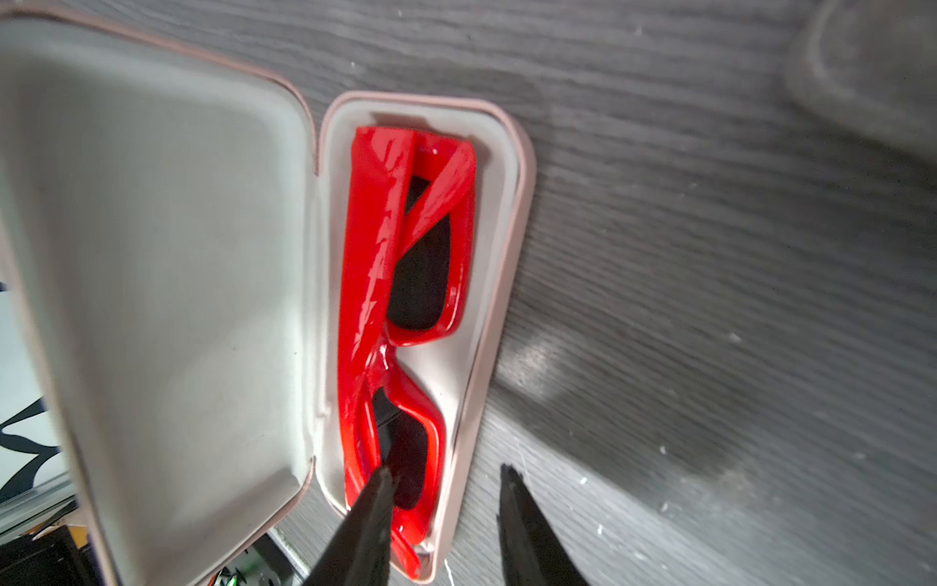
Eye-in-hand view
**Determine how far the end effector tips are from the red sunglasses located at (375, 254). No need to be exact.**
6cm

